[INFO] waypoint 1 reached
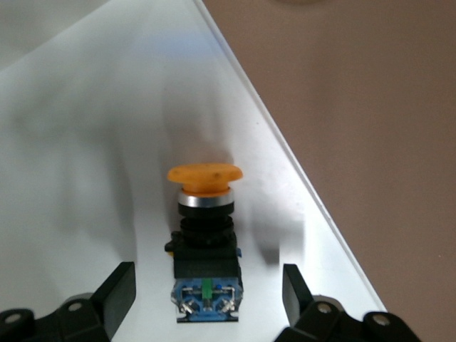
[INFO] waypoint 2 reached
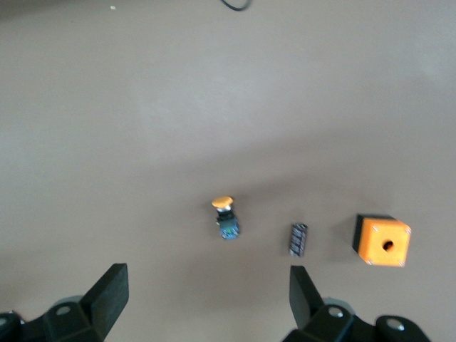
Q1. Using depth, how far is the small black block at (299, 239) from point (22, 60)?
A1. approximately 627mm

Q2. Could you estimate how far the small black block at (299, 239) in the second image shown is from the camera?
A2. approximately 541mm

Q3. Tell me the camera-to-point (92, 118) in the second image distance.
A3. approximately 528mm

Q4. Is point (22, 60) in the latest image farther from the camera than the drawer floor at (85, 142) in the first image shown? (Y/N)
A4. Y

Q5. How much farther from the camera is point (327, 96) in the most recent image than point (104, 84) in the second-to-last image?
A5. 364mm

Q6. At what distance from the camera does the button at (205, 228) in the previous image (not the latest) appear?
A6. approximately 144mm

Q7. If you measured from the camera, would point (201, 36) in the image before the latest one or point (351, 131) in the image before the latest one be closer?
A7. point (201, 36) in the image before the latest one

